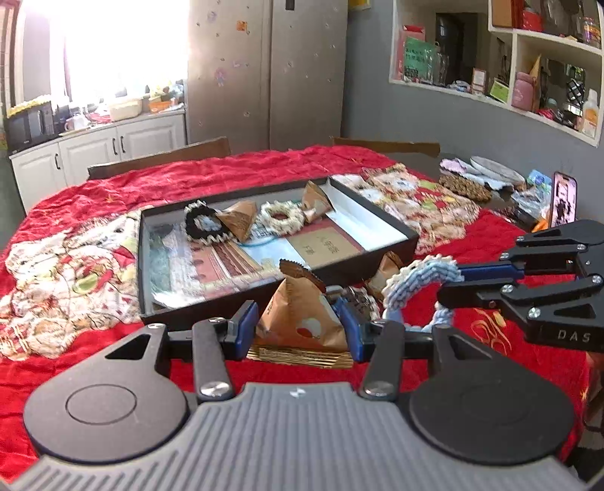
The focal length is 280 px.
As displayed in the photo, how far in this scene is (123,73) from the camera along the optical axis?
1540 millimetres

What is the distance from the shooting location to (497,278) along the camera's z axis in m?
0.152

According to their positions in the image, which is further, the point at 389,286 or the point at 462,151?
the point at 462,151

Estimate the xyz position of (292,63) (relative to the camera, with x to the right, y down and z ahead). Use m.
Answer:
(-0.035, -0.971, 1.329)

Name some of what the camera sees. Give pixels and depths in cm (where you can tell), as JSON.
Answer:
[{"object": "black scrunchie", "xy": [201, 222], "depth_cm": 36.3}, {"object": "phone", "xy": [563, 198]}, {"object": "cream scrunchie", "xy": [281, 216]}, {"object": "black tray", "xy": [210, 306], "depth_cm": 22.7}, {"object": "brown pyramid packet", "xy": [298, 317], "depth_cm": 13.2}, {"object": "dark scrunchie", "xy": [359, 298]}]

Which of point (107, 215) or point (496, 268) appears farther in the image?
point (107, 215)

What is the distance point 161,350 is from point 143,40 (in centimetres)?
235.8

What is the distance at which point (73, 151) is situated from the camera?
1.313 m

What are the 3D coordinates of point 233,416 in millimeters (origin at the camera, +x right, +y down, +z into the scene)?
(-13, 35, 47)

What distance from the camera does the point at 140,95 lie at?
157.2 cm

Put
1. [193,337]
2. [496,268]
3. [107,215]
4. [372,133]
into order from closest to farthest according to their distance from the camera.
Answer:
[193,337] < [496,268] < [107,215] < [372,133]

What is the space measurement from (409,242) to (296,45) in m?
1.443

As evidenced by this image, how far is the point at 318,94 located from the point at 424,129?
666 mm

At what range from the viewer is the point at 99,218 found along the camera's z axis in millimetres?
408

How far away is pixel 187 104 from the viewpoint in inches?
48.75

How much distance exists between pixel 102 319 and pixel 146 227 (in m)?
0.164

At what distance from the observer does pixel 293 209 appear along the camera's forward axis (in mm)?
408

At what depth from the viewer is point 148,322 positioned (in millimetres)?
204
